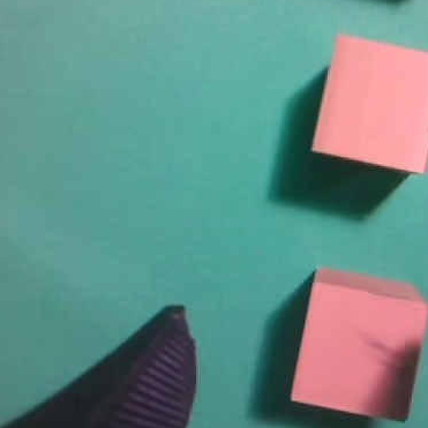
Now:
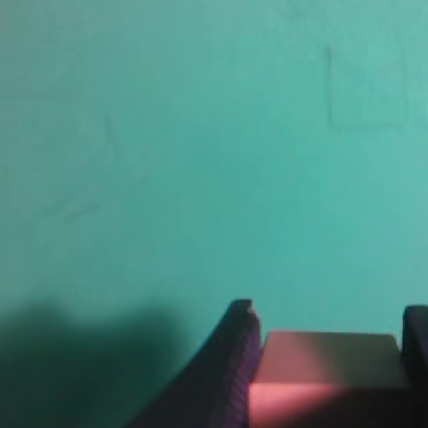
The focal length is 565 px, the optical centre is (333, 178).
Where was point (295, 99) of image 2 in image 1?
out of view
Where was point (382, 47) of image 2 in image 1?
out of view
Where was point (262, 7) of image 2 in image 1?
out of view
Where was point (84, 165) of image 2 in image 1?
out of view
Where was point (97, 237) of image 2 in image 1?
out of view
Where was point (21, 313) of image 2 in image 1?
out of view
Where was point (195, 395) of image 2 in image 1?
on the gripper
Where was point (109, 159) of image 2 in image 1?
out of view
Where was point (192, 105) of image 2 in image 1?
out of view
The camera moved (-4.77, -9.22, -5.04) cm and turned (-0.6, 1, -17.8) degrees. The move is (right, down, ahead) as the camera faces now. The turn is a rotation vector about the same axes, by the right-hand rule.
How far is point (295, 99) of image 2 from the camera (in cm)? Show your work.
Same point in image 1: out of view, so can't triangulate
Estimated depth ≈ 22.0 cm
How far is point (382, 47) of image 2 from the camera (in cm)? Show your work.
Same point in image 1: out of view, so can't triangulate
Estimated depth ≈ 22.2 cm
